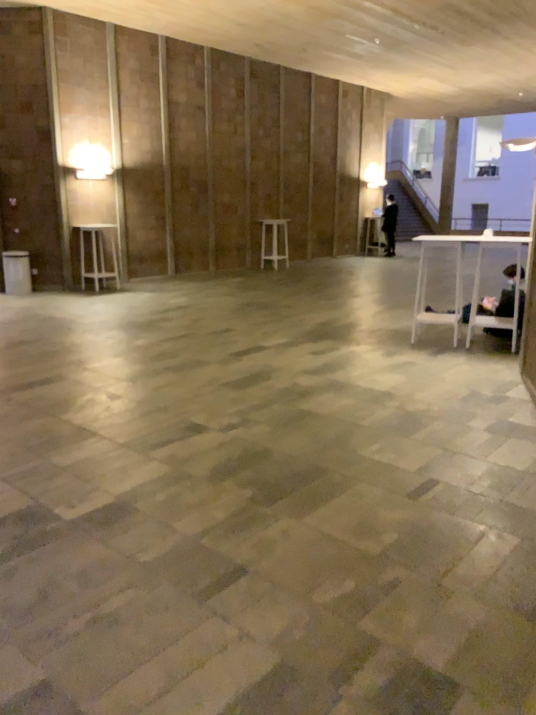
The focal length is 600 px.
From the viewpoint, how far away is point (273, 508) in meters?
3.17

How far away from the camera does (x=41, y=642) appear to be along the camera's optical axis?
7.22 ft

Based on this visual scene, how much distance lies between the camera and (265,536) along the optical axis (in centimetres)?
290

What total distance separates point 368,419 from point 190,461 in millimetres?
1450

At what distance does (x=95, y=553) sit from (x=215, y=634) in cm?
79

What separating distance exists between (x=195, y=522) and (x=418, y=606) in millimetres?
1164

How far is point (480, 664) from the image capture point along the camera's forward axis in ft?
6.87

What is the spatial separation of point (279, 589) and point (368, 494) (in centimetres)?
99

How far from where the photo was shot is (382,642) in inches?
86.3

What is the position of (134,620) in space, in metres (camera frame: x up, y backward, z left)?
(-1.04, -2.31, 0.51)

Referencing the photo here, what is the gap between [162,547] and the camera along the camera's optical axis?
110 inches

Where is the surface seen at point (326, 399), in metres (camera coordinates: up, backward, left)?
(-0.41, -4.91, -0.49)

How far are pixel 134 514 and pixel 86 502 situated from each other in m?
0.30

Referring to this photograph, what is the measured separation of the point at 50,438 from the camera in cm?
409

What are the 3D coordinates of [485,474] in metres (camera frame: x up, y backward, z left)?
(-0.74, -3.54, -1.30)

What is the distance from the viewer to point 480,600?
243cm

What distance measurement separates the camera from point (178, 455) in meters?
3.83
